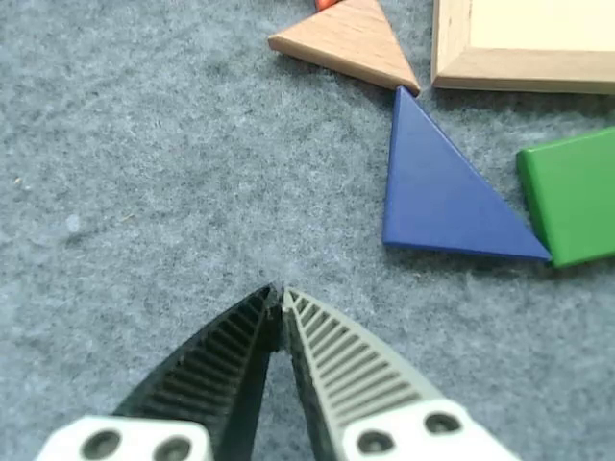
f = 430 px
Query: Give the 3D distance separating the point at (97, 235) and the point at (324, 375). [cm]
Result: Around 8.9 centimetres.
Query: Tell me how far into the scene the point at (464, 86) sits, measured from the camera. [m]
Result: Around 0.128 metres.
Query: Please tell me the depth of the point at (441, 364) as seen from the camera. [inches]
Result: Around 5.1 inches.
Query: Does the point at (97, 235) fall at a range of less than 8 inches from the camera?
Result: Yes.
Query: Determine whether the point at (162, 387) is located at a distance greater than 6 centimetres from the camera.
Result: Yes.
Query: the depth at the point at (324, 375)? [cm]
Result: Around 8.9 centimetres.
